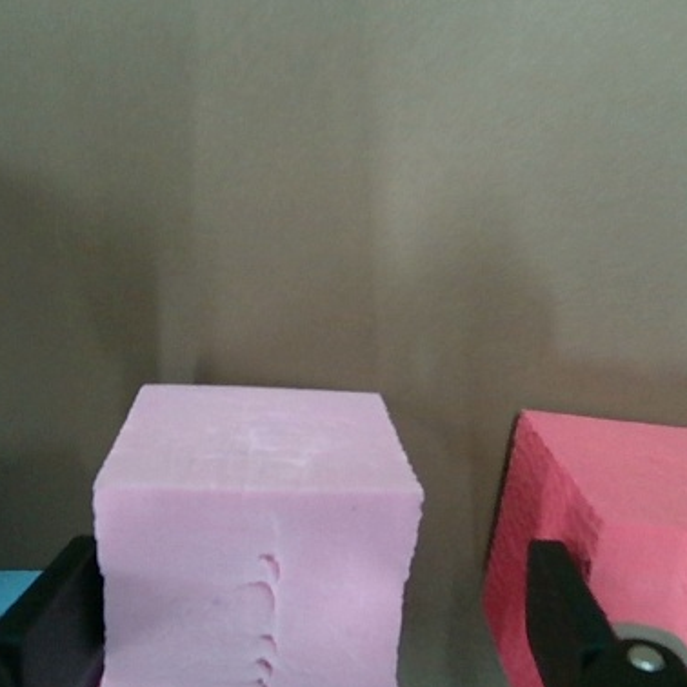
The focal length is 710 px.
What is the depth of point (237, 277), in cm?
18.7
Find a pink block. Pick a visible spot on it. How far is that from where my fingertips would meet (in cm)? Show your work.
Where the fingertips would meet: at (319, 579), depth ≈ 16.4 cm
Pink block: at (260, 567), depth ≈ 13.0 cm
Ahead = object depth - fingertip depth = 13.0 - 16.4 = -3.4 cm
Right of the fingertips ≈ -0.9 cm
Down from the fingertips ≈ -1.5 cm
Distance = √(ahead² + right² + down²) = √((-3.4)² + (-0.9)² + (-1.5)²) = 3.8 cm
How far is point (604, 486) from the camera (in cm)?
15.2
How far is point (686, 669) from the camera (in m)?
0.10
